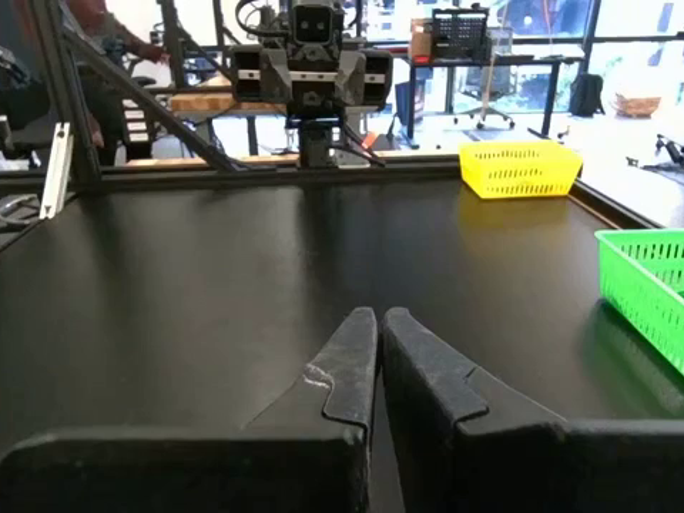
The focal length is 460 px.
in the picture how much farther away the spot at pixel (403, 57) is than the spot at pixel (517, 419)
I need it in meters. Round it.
The spot at pixel (403, 57) is 3.25 metres farther back.

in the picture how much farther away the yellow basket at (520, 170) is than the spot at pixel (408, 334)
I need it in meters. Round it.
The yellow basket at (520, 170) is 0.57 metres farther back.

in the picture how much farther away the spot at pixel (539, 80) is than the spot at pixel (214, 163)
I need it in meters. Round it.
The spot at pixel (539, 80) is 2.81 metres farther back.

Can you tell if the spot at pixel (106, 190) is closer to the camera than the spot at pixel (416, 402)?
No

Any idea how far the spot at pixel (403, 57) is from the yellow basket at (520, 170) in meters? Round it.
It comes to 2.97 metres.

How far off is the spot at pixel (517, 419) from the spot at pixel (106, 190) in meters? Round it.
I get 0.81 metres.

